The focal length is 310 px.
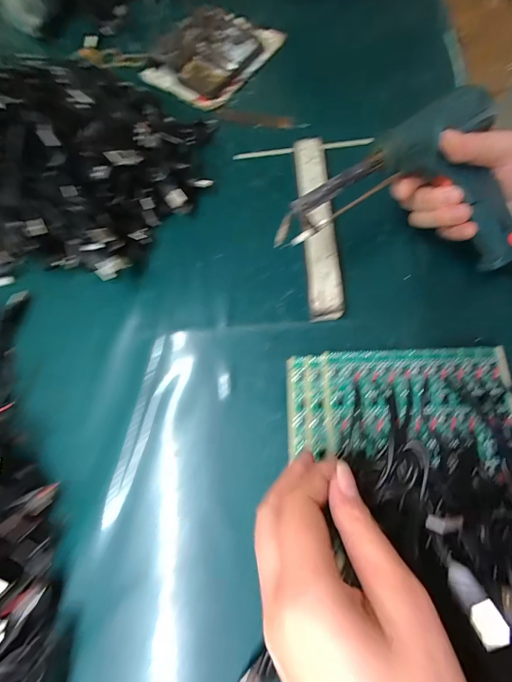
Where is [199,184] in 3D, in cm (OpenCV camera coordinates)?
(-5.9, -16.4, 32.0)

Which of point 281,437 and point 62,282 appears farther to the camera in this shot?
point 62,282

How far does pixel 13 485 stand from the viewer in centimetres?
24.8

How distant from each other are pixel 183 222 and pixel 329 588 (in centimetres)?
32.1

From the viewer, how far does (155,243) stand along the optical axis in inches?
12.73

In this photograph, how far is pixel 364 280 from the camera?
0.956 feet

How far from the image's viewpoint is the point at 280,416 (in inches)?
10.35

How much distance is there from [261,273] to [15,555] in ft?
0.955

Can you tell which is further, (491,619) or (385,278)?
(385,278)

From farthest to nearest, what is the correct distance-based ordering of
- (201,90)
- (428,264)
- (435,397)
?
1. (201,90)
2. (428,264)
3. (435,397)

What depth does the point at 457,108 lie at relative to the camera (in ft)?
0.763

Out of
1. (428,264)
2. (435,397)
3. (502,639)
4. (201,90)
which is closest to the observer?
(502,639)

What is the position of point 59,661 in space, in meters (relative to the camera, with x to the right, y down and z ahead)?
(-0.141, 0.231, 0.234)

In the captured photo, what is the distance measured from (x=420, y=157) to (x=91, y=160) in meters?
0.279

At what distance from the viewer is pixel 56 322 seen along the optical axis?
31.1cm

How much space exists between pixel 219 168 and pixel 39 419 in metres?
0.307

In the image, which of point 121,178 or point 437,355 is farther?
point 121,178

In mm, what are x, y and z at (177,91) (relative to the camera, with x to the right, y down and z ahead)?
(-97, -312, 379)

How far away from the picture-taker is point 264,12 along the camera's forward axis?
1.415ft

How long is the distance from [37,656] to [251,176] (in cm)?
43.3

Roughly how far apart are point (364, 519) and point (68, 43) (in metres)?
0.648

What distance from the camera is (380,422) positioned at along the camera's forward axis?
0.243 m

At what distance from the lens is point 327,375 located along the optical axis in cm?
25.7
